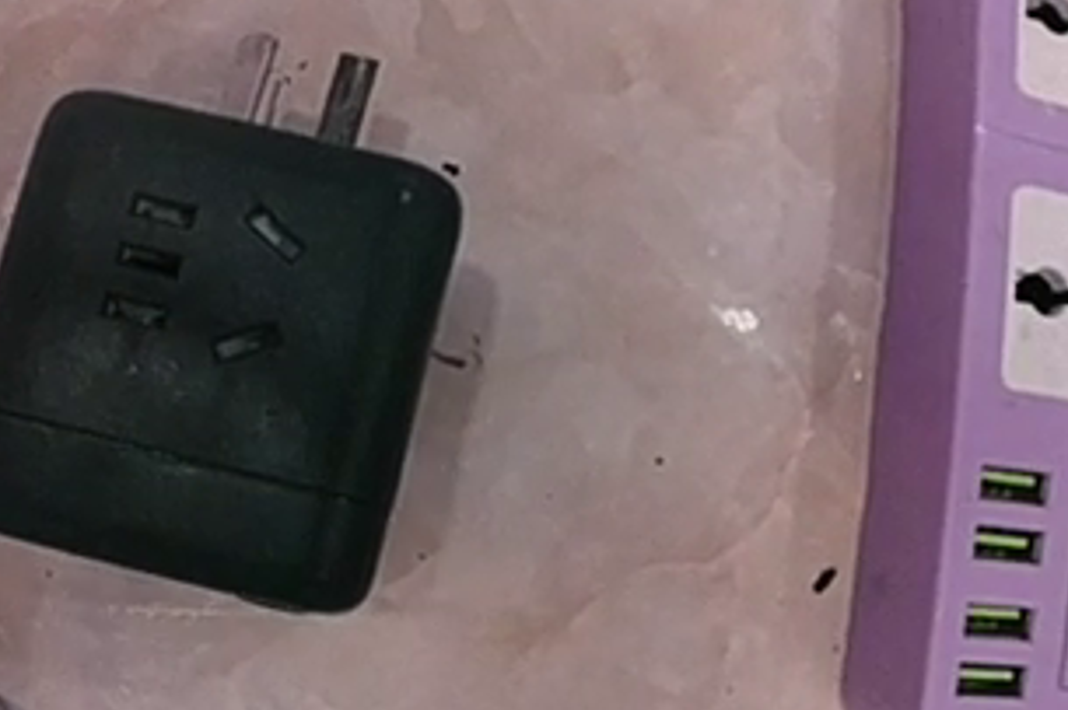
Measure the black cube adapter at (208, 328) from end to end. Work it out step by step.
Actual size: about 5.6 cm
Opposite edges: (148, 570), (259, 126)
Size in the image = sqrt((259 - 148)^2 + (570 - 126)^2) = 458 px
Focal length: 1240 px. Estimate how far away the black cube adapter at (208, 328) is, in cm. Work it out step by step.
Distance = focal length * actual size / size in the image = 1240 * 5.6 / 458 = 15.2 cm
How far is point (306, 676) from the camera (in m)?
0.200
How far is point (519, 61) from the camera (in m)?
0.209
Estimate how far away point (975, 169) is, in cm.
18.9
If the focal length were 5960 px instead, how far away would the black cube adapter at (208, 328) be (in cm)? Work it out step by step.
Distance = focal length * actual size / size in the image = 5960 * 5.6 / 458 = 72.9 cm
